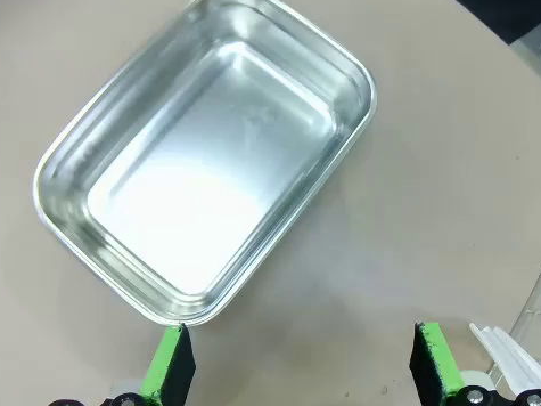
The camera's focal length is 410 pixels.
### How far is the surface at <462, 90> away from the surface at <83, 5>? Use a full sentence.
A straight line from the surface at <462, 90> to the surface at <83, 5> would be 31.0 centimeters long.

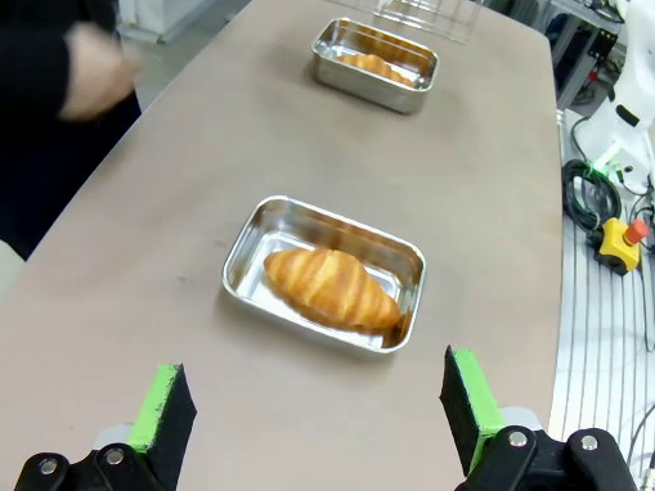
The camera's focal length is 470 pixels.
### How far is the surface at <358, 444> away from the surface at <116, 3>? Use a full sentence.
A straight line from the surface at <358, 444> to the surface at <116, 3> would be 250.3 centimeters long.

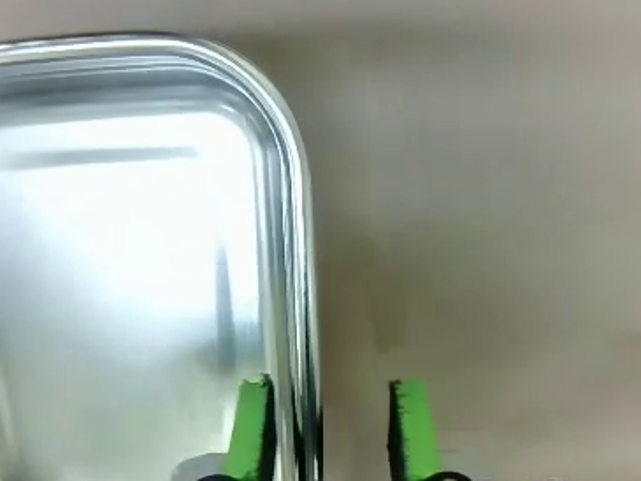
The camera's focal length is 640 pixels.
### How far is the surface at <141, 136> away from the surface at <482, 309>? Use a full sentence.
A straight line from the surface at <141, 136> to the surface at <482, 309> would be 10.7 centimeters long.

